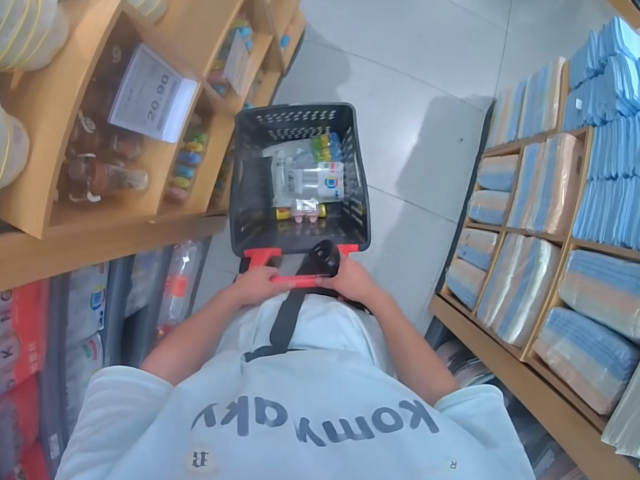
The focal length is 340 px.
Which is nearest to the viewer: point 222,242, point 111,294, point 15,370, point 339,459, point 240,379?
point 339,459

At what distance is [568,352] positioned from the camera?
58.9 centimetres

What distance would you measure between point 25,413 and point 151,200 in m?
0.70

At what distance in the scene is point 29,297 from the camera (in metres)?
0.49

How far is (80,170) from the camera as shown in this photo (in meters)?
0.46

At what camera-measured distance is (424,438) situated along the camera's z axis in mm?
272

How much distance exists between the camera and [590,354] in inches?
20.15

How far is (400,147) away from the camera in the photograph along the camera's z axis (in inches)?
59.40

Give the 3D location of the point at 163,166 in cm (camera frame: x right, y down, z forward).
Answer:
(-35.3, -17.5, 69.3)

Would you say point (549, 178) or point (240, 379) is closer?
point (240, 379)

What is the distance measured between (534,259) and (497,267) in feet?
0.70

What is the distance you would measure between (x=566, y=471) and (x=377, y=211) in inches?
50.52

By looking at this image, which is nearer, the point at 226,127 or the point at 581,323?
the point at 581,323

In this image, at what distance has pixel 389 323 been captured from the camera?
1.850 feet

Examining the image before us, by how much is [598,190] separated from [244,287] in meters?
0.90

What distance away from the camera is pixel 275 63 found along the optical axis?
1.36 m

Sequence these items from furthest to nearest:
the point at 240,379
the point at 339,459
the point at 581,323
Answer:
the point at 581,323 > the point at 240,379 > the point at 339,459

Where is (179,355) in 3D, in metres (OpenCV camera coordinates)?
(-0.191, 0.155, 0.407)

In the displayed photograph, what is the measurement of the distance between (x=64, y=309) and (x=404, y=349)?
733 mm

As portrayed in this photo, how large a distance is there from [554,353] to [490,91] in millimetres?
1332

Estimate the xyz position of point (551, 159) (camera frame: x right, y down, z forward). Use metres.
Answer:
(0.739, -0.275, 0.861)

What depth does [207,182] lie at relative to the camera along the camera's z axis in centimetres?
107.6

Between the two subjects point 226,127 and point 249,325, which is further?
point 226,127
